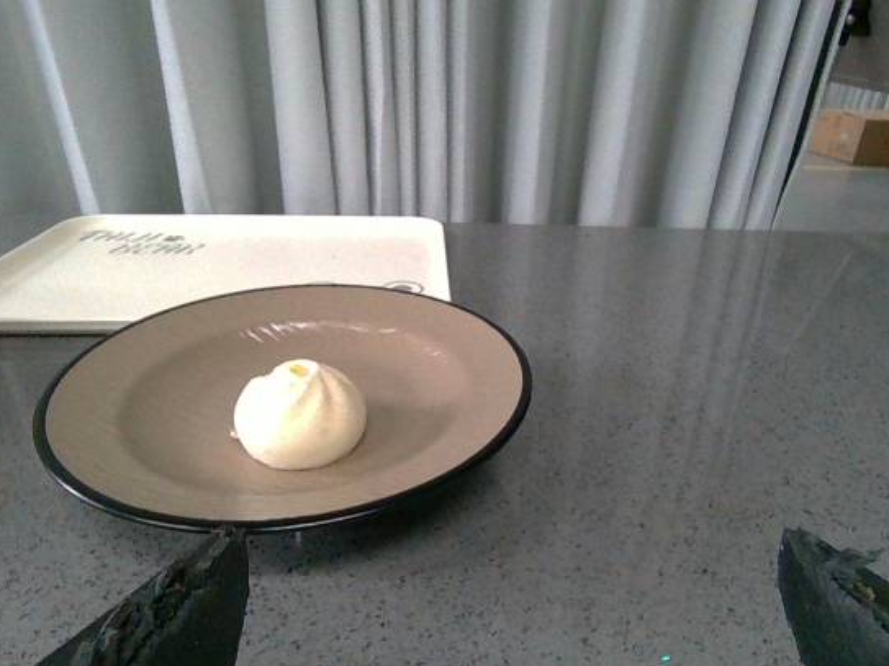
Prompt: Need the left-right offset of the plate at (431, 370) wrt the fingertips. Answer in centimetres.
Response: Left by 1.7 centimetres

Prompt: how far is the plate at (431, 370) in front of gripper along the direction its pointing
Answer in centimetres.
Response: 23.7 centimetres

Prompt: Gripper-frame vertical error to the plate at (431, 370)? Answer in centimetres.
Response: Down by 9.2 centimetres

